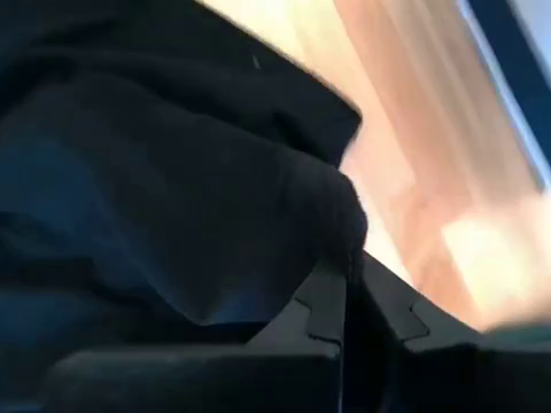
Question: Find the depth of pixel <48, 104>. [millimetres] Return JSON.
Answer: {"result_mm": 258}

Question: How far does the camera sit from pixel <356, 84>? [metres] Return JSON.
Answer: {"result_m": 0.318}

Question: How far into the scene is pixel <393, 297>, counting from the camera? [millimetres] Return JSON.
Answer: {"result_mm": 72}

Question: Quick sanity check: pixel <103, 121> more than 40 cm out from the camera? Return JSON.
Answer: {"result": false}

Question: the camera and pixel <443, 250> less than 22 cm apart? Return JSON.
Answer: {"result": false}

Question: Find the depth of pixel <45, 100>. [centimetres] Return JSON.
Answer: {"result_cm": 25.9}

